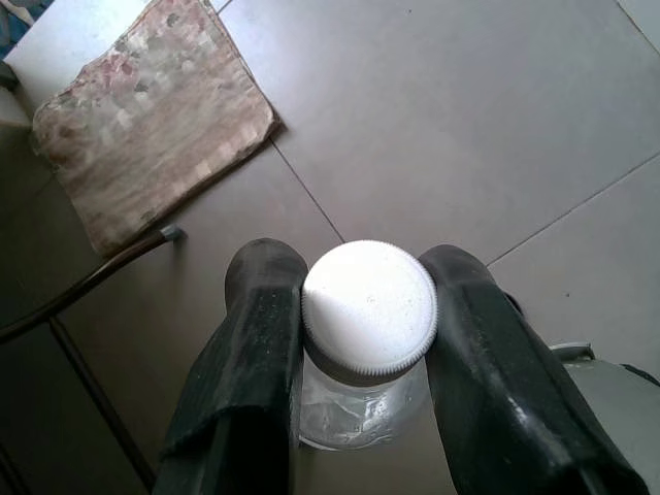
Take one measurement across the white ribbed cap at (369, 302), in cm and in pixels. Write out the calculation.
Real size: about 2.7 cm
Opposite edges: (369, 240), (369, 375)
Apparent size = 375 - 240 = 135 px
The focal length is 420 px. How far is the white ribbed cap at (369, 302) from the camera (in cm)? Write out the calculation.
Distance from the camera = focal length * real size / apparent size = 420 * 2.7 / 135 = 8.4 cm
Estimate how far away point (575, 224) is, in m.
0.607
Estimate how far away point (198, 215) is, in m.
0.724
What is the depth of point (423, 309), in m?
0.078
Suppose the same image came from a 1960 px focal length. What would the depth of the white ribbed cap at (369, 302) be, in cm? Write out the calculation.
Distance from the camera = focal length * real size / apparent size = 1960 * 2.7 / 135 = 39.2 cm
